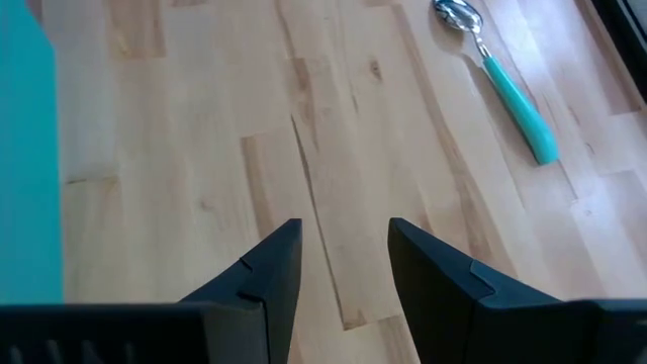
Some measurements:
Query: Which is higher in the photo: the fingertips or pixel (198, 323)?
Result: The fingertips.
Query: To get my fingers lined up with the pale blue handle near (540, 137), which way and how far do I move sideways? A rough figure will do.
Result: Right by 18cm.
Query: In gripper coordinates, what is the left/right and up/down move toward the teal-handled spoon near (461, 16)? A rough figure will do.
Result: Right by 12cm, up by 9cm.
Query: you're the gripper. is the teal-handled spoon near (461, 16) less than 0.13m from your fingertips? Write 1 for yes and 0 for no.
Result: 0
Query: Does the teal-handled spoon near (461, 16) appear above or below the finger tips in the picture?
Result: Above.
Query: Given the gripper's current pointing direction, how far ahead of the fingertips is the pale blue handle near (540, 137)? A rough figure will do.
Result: ~18cm.
